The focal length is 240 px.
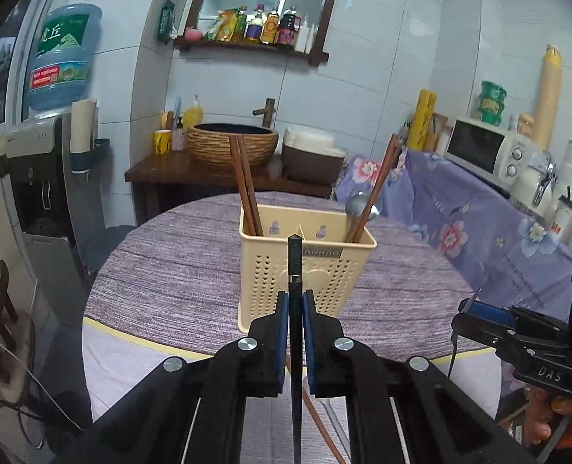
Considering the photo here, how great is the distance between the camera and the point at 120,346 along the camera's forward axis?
0.23m

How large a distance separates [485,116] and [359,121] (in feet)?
2.31

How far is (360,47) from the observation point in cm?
97.7

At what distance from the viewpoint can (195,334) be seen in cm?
27.7

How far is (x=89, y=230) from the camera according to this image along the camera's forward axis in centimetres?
72.4

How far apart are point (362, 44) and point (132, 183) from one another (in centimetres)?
131.9

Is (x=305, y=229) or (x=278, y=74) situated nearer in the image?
(x=305, y=229)

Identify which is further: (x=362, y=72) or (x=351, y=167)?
(x=362, y=72)

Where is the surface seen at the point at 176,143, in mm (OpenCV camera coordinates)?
(-513, -412, 996)

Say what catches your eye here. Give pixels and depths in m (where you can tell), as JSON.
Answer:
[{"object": "metal spoon", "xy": [361, 206], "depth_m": 0.284}, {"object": "microwave", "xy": [487, 149], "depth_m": 0.707}, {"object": "water dispenser", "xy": [47, 169]}, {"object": "cream perforated utensil holder", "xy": [307, 262]}, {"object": "woven basin", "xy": [210, 146], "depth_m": 0.787}]

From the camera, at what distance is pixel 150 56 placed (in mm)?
654

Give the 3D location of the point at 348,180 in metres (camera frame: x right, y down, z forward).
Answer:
(0.238, -0.198, 0.896)

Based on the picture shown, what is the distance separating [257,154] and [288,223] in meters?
0.64

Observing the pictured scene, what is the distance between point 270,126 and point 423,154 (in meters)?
0.79

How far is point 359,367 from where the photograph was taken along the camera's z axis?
65 mm

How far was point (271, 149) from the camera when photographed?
905mm

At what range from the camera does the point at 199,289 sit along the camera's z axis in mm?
346

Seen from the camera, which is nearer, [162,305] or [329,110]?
[162,305]
